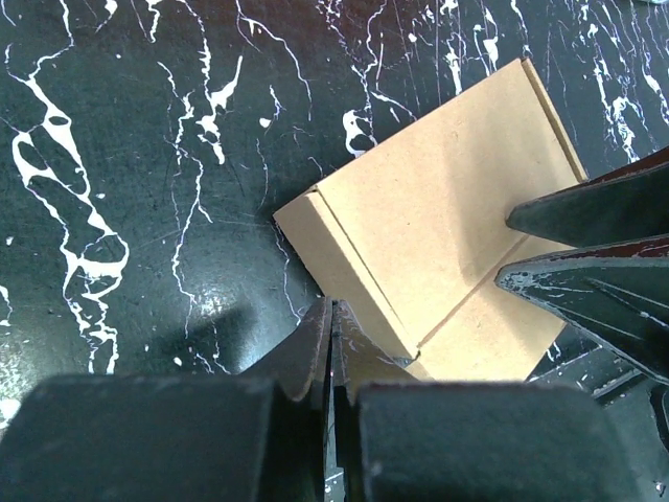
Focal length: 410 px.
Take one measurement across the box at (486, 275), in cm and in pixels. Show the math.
Actual size ~ 14.5 cm
Edges: (397, 132), (539, 360)
Size in pixels = sqrt((539 - 397)**2 + (360 - 132)**2) = 269 px
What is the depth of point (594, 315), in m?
0.179
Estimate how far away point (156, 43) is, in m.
0.205
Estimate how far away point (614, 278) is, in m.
0.163
